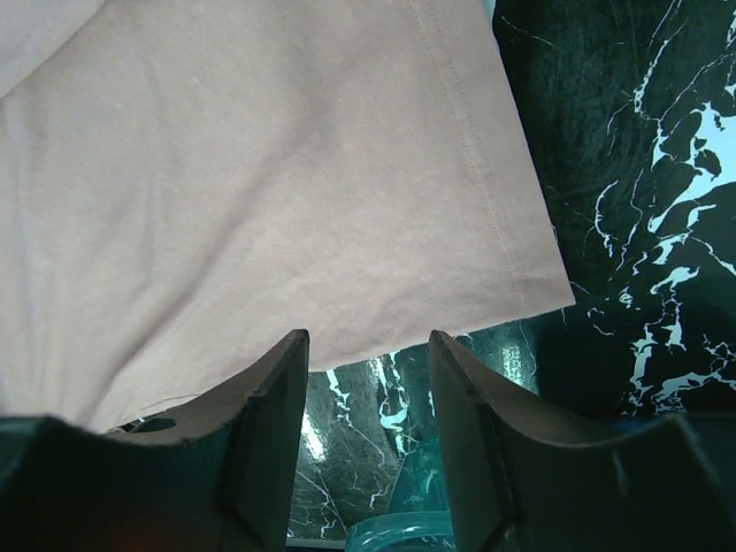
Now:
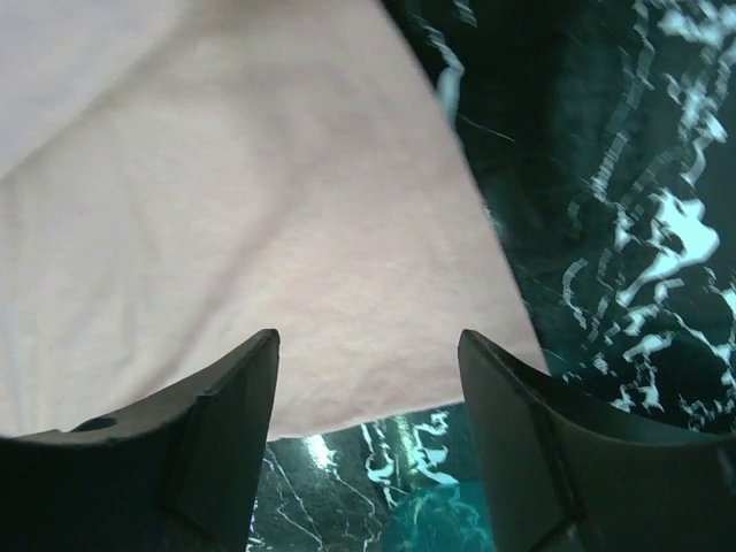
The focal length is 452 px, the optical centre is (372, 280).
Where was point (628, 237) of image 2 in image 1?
[665, 157]
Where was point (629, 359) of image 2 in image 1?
[656, 294]
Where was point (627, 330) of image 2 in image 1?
[656, 261]
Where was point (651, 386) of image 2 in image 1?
[676, 325]
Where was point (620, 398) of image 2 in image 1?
[643, 338]
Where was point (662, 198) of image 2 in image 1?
[704, 114]
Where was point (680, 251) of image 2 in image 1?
[717, 173]
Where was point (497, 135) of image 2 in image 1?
[538, 35]
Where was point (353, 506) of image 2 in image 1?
[363, 456]
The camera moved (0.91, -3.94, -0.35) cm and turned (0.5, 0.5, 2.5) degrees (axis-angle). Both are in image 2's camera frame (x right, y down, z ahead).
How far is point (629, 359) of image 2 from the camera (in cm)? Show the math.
In image 1: (656, 294)
Lens distortion: small
Without the rotation = (656, 294) rotated by (-0.5, -0.5, -2.5) degrees = (651, 286)
Shift in y = 286 − 359 = -73 px
Pixels from centre = 286 − 280 = 6 px
Depth = (focal length × move down − pixels from centre × move ahead) ÷ shift = (452 × (-3.94) − 6 × (-0.35)) ÷ (-73) = (-1780.88 − (-2.1)) ÷ (-73) = -1778.78 ÷ (-73) = 24.4 cm
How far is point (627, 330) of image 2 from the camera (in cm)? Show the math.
In image 1: (656, 261)
Lens distortion: small
Without the rotation = (656, 261) rotated by (-0.5, -0.5, -2.5) degrees = (649, 253)
Shift in y = 253 − 330 = -77 px
Pixels from centre = 253 − 280 = -27 px
Depth = (focal length × move down − pixels from centre × move ahead) ÷ shift = (452 × (-3.94) − (-27) × (-0.35)) ÷ (-77) = (-1780.88 − 9.45) ÷ (-77) = -1790.33 ÷ (-77) = 23.3 cm
